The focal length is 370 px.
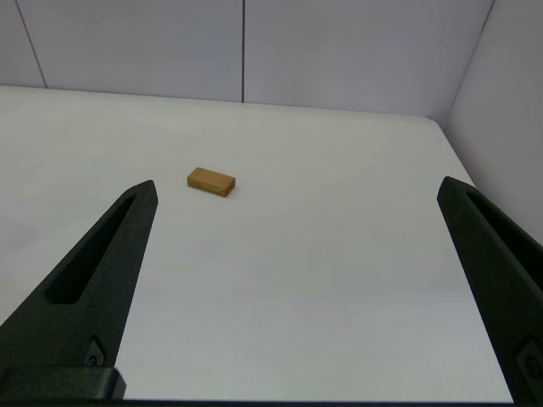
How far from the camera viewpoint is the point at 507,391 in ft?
0.978

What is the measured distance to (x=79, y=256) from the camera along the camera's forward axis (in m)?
0.086

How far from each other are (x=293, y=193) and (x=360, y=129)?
226 mm

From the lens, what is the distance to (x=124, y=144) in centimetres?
55.6

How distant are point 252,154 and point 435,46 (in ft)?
1.153

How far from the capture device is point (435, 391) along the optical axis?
295 millimetres

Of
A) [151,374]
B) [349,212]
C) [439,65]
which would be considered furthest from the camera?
[439,65]

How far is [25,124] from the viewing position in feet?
1.930

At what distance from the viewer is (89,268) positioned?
8.8 centimetres

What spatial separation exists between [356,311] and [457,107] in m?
0.473

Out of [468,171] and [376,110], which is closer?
[468,171]

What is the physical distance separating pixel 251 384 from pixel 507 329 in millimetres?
244

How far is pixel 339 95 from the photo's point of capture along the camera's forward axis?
2.183 feet

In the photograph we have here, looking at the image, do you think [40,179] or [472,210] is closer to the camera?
[472,210]

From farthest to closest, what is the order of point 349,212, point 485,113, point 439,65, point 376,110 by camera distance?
point 376,110 > point 439,65 > point 485,113 > point 349,212

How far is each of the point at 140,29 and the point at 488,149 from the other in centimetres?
58.9

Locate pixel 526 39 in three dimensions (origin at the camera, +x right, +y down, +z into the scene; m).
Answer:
(0.334, -0.215, 0.483)

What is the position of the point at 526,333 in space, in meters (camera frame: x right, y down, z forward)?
(0.056, 0.028, 0.080)

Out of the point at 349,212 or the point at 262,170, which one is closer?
the point at 349,212

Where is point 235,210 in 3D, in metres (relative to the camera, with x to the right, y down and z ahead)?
(-0.045, 0.008, 0.453)

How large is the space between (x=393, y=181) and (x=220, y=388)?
362 millimetres

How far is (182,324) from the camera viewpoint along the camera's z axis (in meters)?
0.328

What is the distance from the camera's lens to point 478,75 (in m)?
0.586
